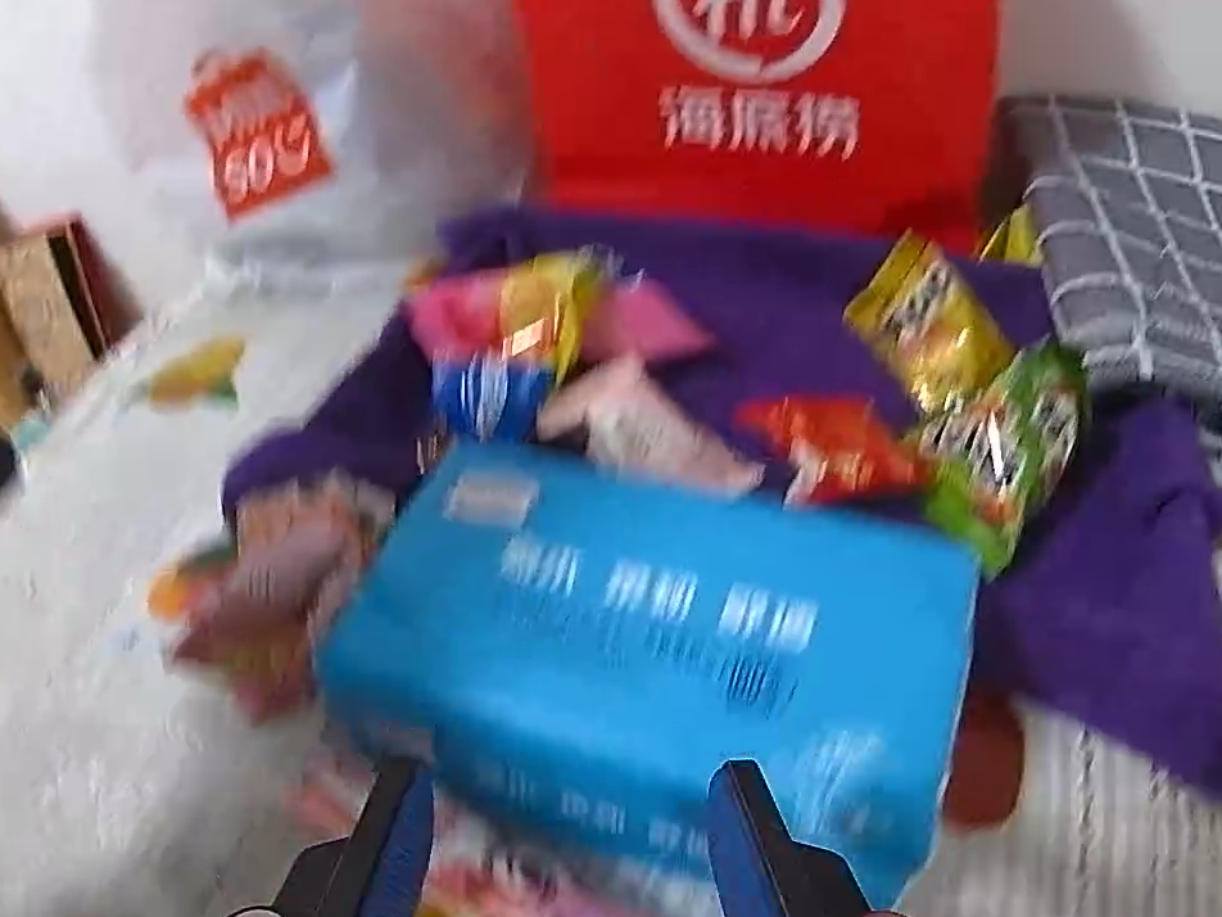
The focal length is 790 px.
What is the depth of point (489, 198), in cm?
40.1
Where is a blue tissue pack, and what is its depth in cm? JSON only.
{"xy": [557, 633], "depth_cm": 18.1}
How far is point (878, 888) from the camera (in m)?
0.152
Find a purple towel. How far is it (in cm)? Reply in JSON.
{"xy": [1107, 615], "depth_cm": 18.5}
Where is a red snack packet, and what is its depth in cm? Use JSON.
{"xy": [843, 454], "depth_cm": 25.1}
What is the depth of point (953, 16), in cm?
24.3
